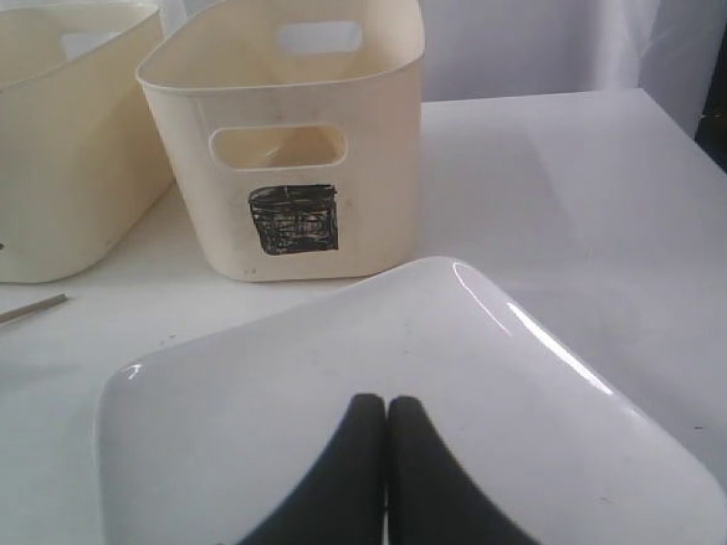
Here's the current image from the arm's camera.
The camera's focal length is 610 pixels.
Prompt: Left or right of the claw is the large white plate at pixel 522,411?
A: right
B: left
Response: A

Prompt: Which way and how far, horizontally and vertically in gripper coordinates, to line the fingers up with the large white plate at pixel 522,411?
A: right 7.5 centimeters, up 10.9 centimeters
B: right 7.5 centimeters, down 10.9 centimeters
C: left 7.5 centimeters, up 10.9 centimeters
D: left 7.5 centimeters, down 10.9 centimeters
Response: B

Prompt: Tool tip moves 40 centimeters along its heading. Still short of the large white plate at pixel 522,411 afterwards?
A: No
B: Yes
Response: A

